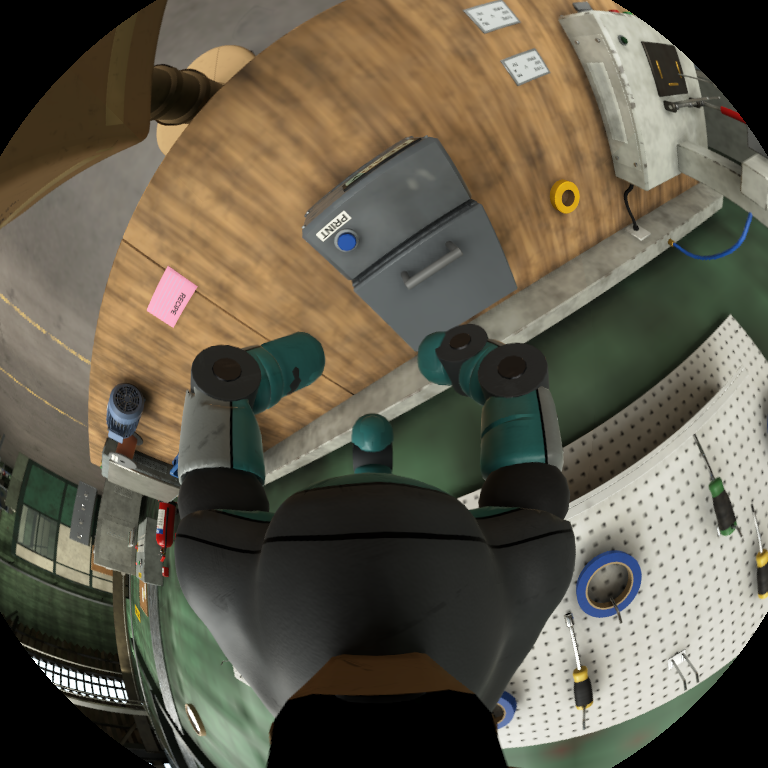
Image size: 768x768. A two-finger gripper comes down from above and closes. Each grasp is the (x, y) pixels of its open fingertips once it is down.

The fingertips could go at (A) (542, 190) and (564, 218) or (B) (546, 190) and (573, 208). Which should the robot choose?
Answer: B

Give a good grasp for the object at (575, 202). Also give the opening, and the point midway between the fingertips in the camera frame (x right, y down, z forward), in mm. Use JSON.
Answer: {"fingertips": [[556, 214], [568, 176]], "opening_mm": 90, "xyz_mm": [354, -374, 357]}

